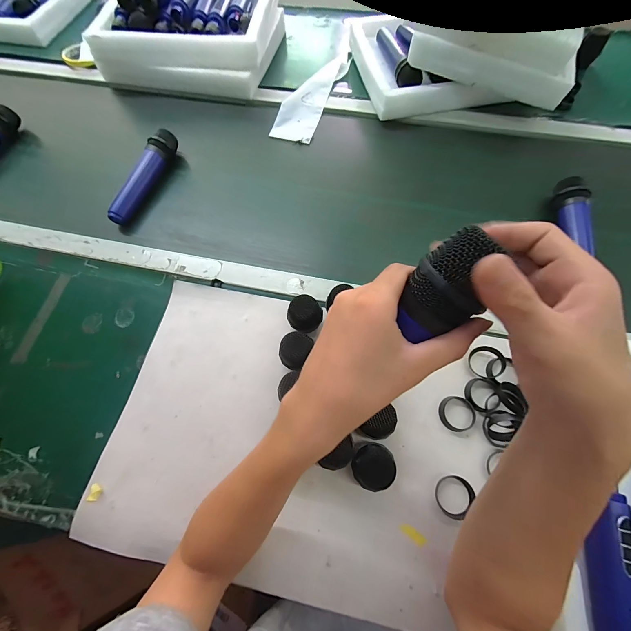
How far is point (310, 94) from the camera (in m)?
0.62
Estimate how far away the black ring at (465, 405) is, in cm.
37.2
